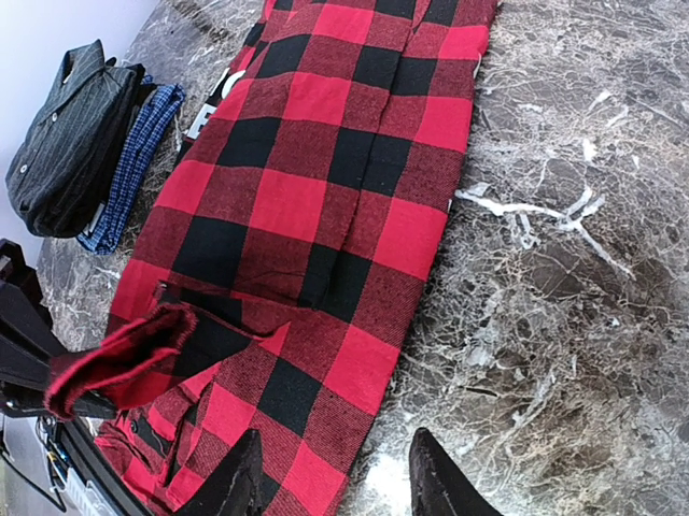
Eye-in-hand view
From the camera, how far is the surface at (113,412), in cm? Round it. 14 centimetres
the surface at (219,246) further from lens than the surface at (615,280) yes
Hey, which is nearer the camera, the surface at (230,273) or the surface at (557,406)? the surface at (557,406)
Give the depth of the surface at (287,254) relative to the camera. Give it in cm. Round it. 21 centimetres
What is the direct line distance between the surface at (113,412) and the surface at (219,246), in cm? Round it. 11 centimetres
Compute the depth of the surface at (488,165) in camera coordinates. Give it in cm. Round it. 20 centimetres
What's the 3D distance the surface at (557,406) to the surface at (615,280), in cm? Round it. 7 centimetres
